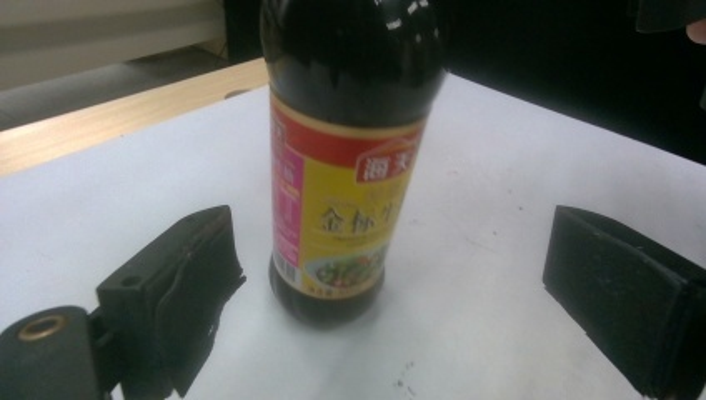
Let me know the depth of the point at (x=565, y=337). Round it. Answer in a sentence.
The camera is 22 centimetres from the point at (x=565, y=337).
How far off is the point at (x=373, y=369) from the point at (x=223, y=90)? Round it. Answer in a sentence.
That's roughly 37 centimetres.
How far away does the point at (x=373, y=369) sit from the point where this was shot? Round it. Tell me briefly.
About 19 centimetres.
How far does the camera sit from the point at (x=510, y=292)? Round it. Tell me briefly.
Maybe 24 centimetres.
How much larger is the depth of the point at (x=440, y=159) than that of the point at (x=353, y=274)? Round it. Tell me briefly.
18 centimetres farther.
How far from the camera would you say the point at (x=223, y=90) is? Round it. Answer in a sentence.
It's roughly 44 centimetres from the lens.
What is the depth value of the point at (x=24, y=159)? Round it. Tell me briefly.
Around 30 centimetres.
